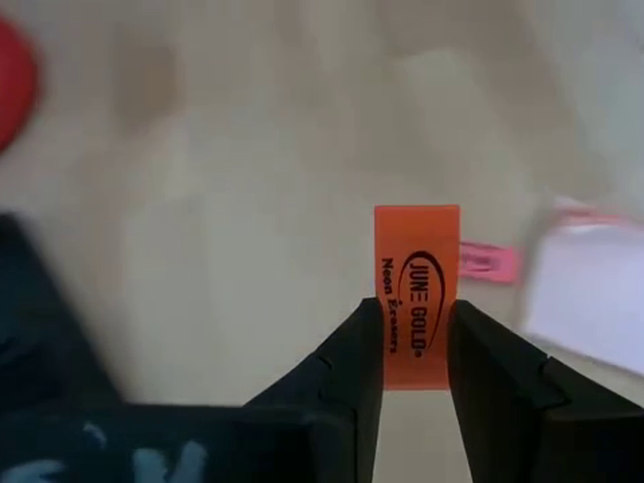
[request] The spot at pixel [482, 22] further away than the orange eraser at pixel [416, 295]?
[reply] Yes.
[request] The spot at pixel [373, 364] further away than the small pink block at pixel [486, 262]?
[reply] No.
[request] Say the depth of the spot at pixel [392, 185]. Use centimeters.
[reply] 24.8 centimeters.
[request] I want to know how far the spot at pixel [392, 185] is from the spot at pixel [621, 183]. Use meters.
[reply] 0.129 meters.
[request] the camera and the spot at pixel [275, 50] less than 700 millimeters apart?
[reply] Yes.
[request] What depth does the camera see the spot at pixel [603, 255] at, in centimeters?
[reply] 20.2 centimeters.
